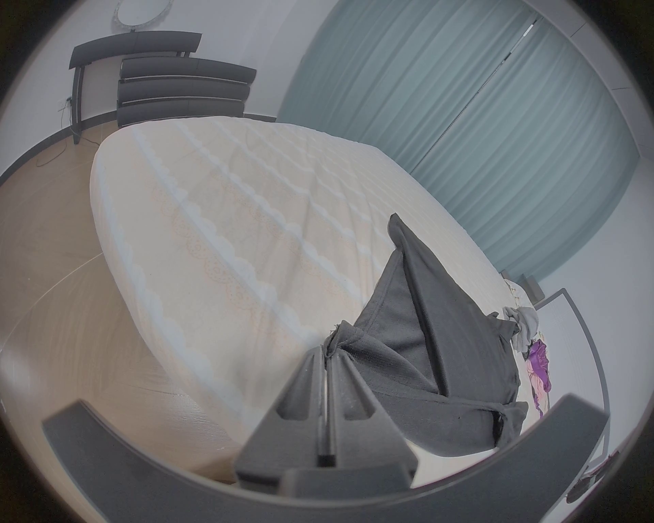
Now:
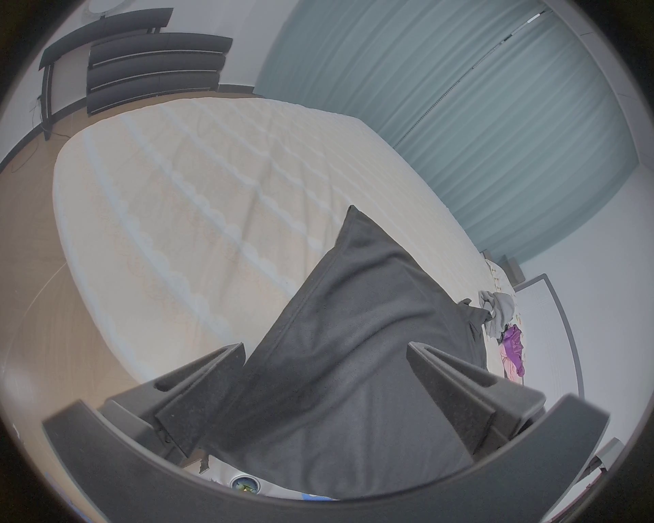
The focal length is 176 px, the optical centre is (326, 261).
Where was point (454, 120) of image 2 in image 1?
[465, 144]
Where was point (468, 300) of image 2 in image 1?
[496, 313]
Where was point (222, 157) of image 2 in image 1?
[274, 168]
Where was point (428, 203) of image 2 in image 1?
[448, 224]
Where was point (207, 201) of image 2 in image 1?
[266, 202]
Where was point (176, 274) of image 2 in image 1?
[241, 260]
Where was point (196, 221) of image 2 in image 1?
[258, 217]
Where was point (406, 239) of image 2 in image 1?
[435, 253]
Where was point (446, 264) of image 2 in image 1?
[471, 279]
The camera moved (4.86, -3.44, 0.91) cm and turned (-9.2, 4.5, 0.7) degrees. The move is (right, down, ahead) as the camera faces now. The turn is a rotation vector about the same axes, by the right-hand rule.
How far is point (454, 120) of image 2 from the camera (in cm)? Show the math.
Match in image 1: (465, 144)
Lens distortion: too large to triangulate
Depth by eye: about 92.1 cm
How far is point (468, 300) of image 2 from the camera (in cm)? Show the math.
Match in image 1: (496, 313)
Lens distortion: too large to triangulate
Depth by eye: about 43.2 cm
